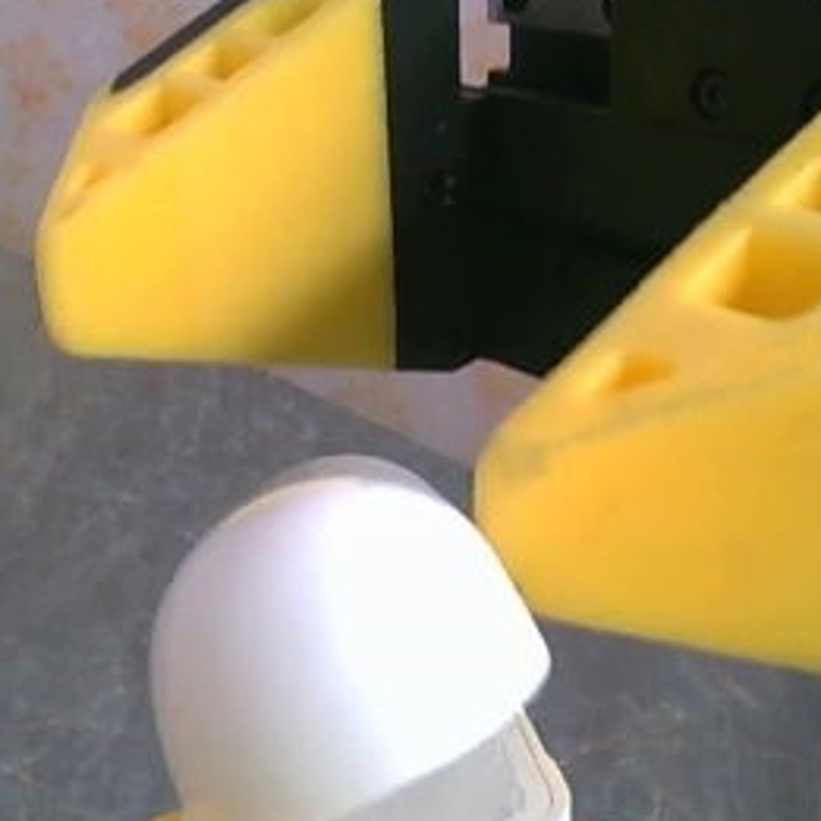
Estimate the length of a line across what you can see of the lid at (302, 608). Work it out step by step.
True size ≈ 1.8 cm
Edges: (247, 503), (397, 790)
Apparent size = √((397 − 247)² + (790 − 503)²) = 324 px
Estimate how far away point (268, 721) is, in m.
0.06
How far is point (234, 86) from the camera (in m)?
0.15
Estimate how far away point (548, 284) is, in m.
0.19
